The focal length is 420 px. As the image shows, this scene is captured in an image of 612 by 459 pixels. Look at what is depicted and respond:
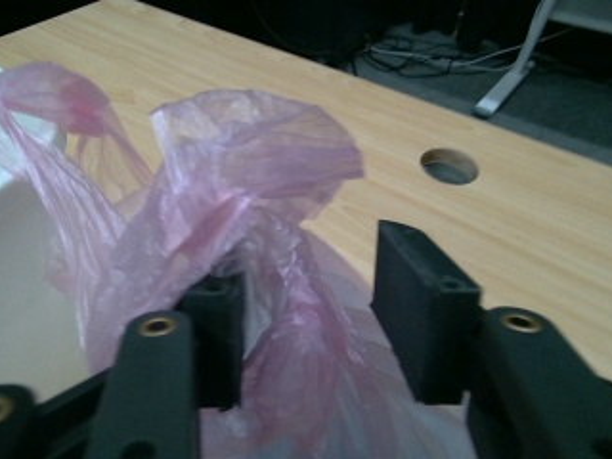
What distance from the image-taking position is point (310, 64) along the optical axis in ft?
1.586

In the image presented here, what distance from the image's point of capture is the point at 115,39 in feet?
1.656

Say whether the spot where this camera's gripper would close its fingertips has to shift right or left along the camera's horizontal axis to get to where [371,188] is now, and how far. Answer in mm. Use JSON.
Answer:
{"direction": "right", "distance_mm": 53}

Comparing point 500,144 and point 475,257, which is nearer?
point 475,257

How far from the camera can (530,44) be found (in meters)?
1.708

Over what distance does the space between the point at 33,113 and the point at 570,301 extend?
0.321 m

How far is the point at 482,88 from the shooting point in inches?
69.43

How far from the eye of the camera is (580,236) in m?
0.329

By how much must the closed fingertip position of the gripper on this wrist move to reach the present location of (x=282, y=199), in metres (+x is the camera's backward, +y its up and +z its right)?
(0.007, 0.014, -0.007)

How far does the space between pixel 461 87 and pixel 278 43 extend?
780mm

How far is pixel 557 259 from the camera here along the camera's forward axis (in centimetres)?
31.2

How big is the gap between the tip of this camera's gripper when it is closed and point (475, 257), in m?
0.229

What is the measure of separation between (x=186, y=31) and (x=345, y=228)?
37.9 centimetres

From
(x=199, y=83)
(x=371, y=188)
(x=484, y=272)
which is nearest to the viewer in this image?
(x=484, y=272)

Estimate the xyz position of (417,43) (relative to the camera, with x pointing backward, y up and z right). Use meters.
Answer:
(-1.999, 0.884, 0.527)

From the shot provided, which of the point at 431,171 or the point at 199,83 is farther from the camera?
the point at 199,83

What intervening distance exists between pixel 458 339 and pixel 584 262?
292 mm

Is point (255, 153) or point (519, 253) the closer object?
point (255, 153)

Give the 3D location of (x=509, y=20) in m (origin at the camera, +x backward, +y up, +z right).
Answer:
(-1.871, 0.919, 0.889)

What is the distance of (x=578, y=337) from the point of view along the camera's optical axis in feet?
0.886

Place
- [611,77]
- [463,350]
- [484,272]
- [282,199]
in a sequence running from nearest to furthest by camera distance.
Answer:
[463,350] < [282,199] < [484,272] < [611,77]

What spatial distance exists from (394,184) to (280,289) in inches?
10.88

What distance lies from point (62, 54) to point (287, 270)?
51.9 cm

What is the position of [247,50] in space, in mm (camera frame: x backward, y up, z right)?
(-501, 218, -71)

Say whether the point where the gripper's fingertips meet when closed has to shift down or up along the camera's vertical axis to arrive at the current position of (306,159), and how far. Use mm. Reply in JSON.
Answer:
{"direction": "up", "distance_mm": 25}

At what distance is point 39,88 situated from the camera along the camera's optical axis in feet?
0.434

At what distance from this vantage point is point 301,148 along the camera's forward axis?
0.115 m
